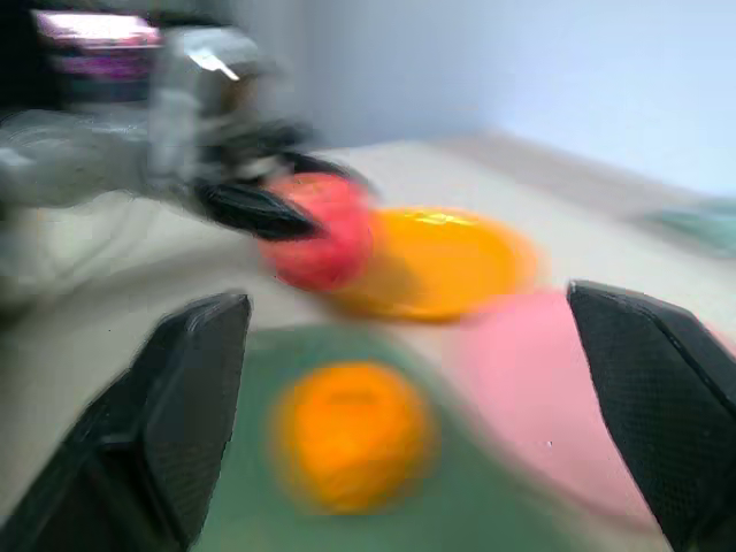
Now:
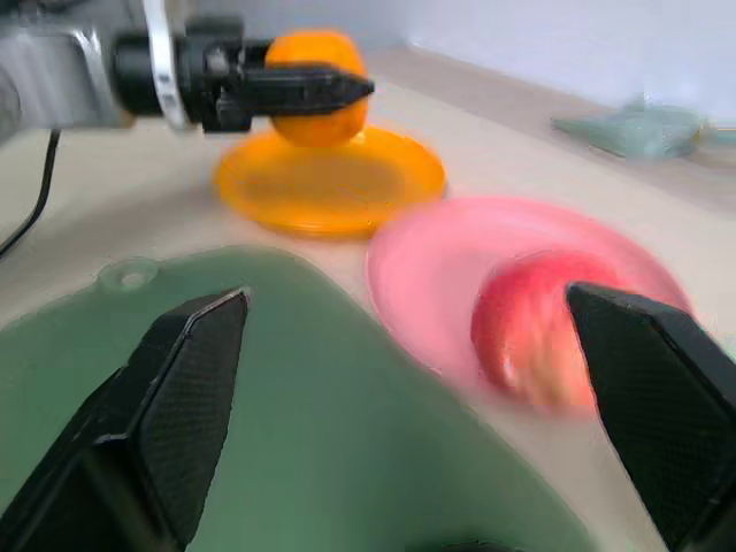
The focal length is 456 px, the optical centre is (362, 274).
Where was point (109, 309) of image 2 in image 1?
hidden
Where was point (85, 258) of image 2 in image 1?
hidden
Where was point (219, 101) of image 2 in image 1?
moved
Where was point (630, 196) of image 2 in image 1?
[731, 297]
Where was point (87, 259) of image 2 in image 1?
hidden
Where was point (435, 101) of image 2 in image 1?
[520, 190]
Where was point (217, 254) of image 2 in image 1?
[311, 332]
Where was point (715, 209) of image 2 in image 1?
out of view
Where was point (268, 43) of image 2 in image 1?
moved
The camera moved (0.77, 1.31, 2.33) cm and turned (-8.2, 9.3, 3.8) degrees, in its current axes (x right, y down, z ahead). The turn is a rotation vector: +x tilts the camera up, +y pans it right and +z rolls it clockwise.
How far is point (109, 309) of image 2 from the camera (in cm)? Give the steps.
Match in image 1: hidden, so can't triangulate
Estimated depth ≈ 27.4 cm
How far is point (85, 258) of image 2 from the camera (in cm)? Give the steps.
Match in image 1: hidden, so can't triangulate
Estimated depth ≈ 31.4 cm
